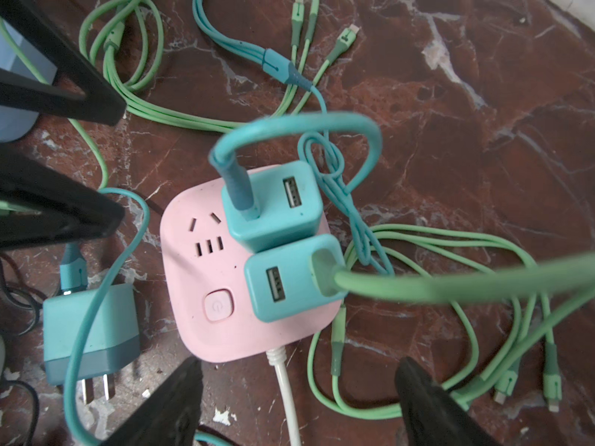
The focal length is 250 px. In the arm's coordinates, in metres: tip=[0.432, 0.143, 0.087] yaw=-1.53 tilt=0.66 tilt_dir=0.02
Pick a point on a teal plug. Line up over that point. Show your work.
Teal plug: at (286, 291)
Spot straight below the gripper: (291, 338)
Gap right in the picture ≈ -0.003 m
Gap up in the picture ≈ 0.026 m
Picture right, in the arm's axes = (cos(yaw), sin(yaw)) = (cos(-1.53), sin(-1.53)) = (0.041, -0.999)
Picture up, in the arm's axes = (-sin(yaw), cos(yaw)) = (0.999, 0.041)
Move = gap right × picture right + gap up × picture up = -0.003 × (0.041, -0.999) + 0.026 × (0.999, 0.041) = (0.026, 0.004) m
Goal = tip + move = (0.432, 0.143) + (0.026, 0.004) = (0.458, 0.147) m
Length of the move = √(0.026² + 0.004²) = 0.026 m
Already lined up (within 0.02 m)? 0.026 ≥ 0.02, so no
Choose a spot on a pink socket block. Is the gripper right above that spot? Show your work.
Pink socket block: at (221, 332)
Spot straight below the gripper: (291, 338)
Gap right in the picture ≈ -0.039 m
Gap up in the picture ≈ 0.004 m
Picture right, in the arm's axes = (cos(yaw), sin(yaw)) = (cos(-1.53), sin(-1.53)) = (0.041, -0.999)
Picture up, in the arm's axes = (-sin(yaw), cos(yaw)) = (0.999, 0.041)
Move = gap right × picture right + gap up × picture up = -0.039 × (0.041, -0.999) + 0.004 × (0.999, 0.041) = (0.002, 0.039) m
Goal = tip + move = (0.432, 0.143) + (0.002, 0.039) = (0.434, 0.182) m
Length of the move = √(0.002² + 0.039²) = 0.039 m
Lined up (within 0.02 m)? 0.039 ≥ 0.02, so no
